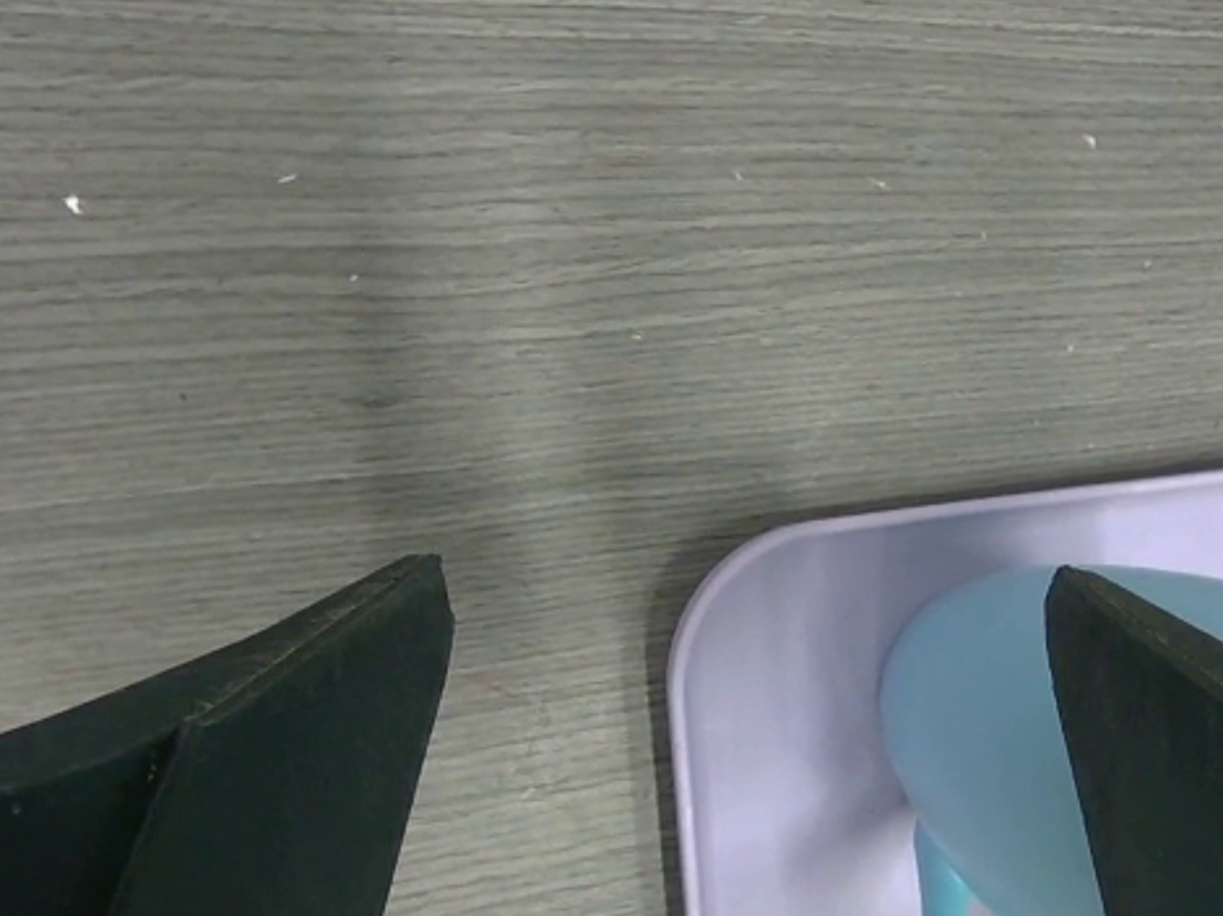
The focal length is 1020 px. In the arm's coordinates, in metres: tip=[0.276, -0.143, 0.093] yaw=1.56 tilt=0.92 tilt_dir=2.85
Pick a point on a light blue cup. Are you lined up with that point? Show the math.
Light blue cup: at (1021, 701)
Spot straight below the gripper: (621, 541)
Offset right in the image ≈ 0.060 m
Offset up in the image ≈ -0.025 m
Image right, in the arm's axes = (cos(yaw), sin(yaw)) = (cos(1.56), sin(1.56)) = (0.011, 1.000)
Image up, in the arm's axes = (-sin(yaw), cos(yaw)) = (-1.000, 0.011)
Move = offset right × image right + offset up × image up = 0.060 × (0.011, 1.000) + (-0.025) × (-1.000, 0.011) = (0.026, 0.060) m
Target = tip + move = (0.276, -0.143) + (0.026, 0.060) = (0.302, -0.083) m
Distance to move = √(0.026² + 0.060²) = 0.065 m
Lined up (within 0.02 m)? 0.065 ≥ 0.02, so no
